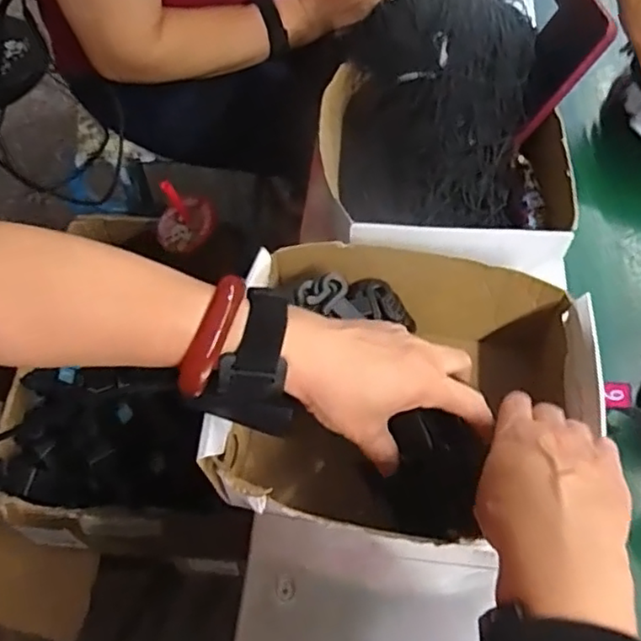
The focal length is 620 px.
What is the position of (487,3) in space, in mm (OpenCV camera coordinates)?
(146, -277, 544)

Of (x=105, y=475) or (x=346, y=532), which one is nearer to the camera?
(x=346, y=532)

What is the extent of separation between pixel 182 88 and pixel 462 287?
534 mm

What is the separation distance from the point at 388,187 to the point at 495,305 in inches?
5.98

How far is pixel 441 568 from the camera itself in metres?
0.426

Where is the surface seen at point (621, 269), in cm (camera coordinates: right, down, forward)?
(28.6, -4.8, 59.1)

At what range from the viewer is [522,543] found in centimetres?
27.6

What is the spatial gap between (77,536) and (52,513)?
7.9 cm

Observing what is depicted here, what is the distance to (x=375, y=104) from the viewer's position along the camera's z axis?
58.3 centimetres

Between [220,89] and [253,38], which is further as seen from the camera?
[220,89]

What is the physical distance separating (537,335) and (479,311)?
0.048 metres

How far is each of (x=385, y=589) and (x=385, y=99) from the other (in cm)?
41.4

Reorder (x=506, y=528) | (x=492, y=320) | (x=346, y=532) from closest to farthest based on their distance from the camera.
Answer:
(x=506, y=528) < (x=346, y=532) < (x=492, y=320)

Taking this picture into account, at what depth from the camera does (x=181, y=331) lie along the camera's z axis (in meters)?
0.320

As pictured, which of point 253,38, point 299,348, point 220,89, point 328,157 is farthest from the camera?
point 220,89

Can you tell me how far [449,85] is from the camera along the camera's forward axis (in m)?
0.531

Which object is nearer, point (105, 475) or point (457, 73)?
point (457, 73)

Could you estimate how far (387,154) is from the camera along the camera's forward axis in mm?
565

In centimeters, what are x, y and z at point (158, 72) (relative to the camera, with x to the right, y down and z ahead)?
(-18.2, -27.9, 70.1)

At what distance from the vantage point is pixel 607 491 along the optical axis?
0.305 metres

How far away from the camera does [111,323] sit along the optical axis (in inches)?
12.11

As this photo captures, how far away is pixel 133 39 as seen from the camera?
0.662 meters

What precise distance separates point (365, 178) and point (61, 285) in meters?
0.343
